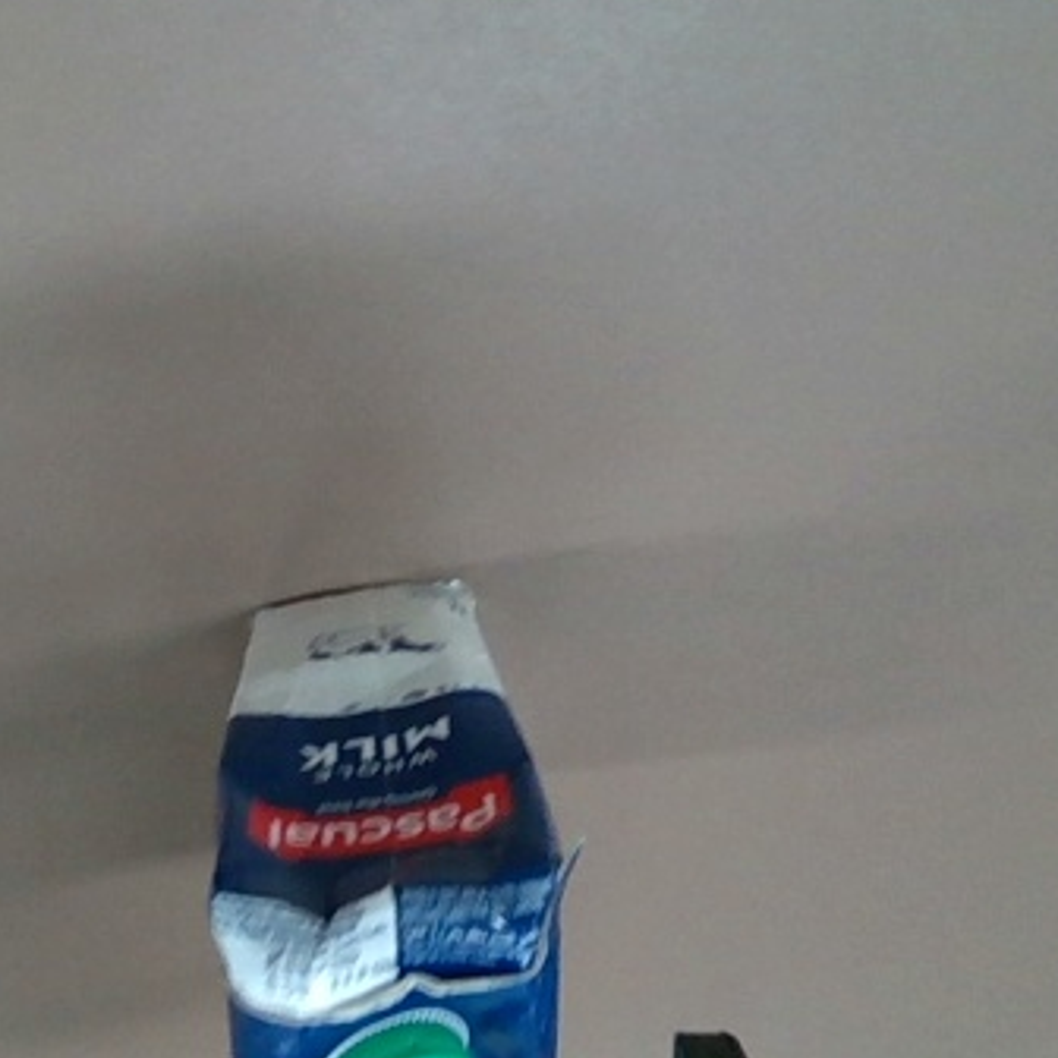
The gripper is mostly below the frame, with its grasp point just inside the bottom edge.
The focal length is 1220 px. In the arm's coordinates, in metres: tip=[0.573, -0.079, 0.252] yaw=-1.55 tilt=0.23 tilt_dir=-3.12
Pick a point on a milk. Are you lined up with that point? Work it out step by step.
Milk: pixel (398, 842)
Going straight down, the gripper lands at: (351, 533)
Gap right in the image ~ 0.013 m
Gap up in the image ~ -0.015 m
Image right, in the arm's axes = (cos(yaw), sin(yaw)) = (cos(-1.55), sin(-1.55)) = (0.021, -1.000)
Image up, in the arm's axes = (-sin(yaw), cos(yaw)) = (1.000, 0.021)
Move = gap right * image right + gap up * image up = 0.013 * (0.021, -1.000) + (-0.015) * (1.000, 0.021) = (-0.015, -0.013) m
Target = tip + move = (0.573, -0.079) + (-0.015, -0.013) = (0.558, -0.092) m
Distance to move = sqrt((-0.015)**2 + (-0.013)**2) = 0.01985 m
Lined up (within 0.02 m)? 0.01985 < 0.02, so yes
